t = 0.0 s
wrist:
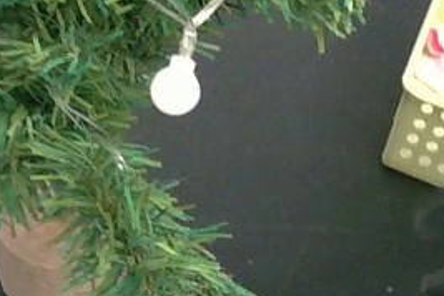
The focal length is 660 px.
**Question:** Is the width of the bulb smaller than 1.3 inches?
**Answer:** Yes.

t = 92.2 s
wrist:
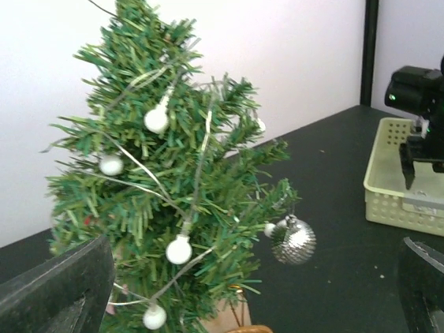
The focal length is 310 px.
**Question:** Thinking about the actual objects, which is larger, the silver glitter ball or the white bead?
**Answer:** The silver glitter ball.

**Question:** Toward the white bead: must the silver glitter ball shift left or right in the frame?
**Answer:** Left.

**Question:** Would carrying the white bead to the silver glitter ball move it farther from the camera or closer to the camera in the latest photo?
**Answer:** Farther.

